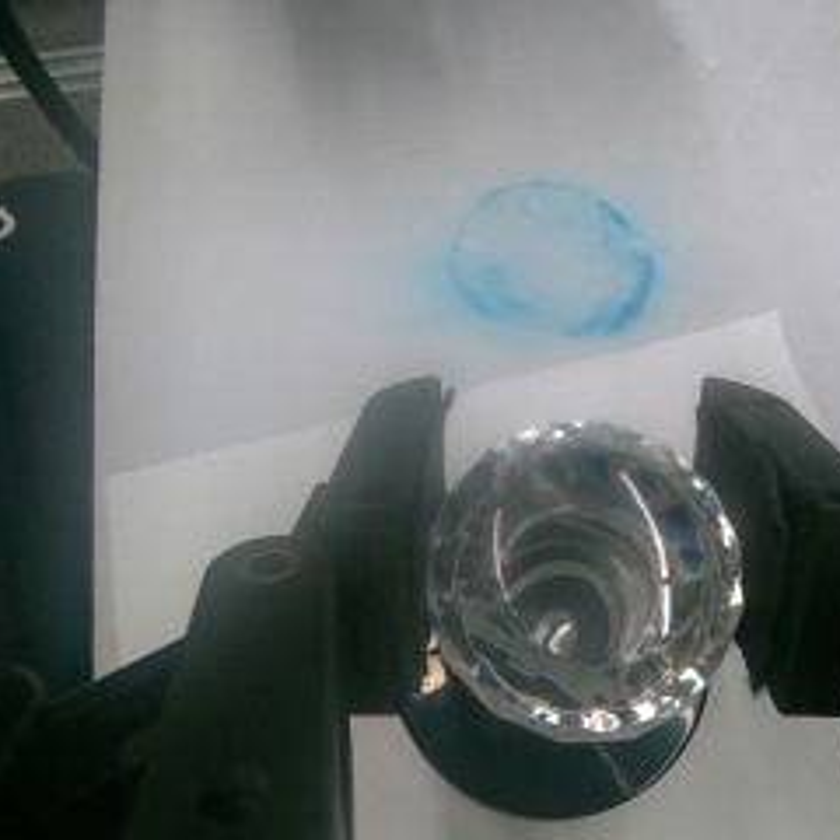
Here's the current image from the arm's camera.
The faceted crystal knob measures 3.2 centimetres across.
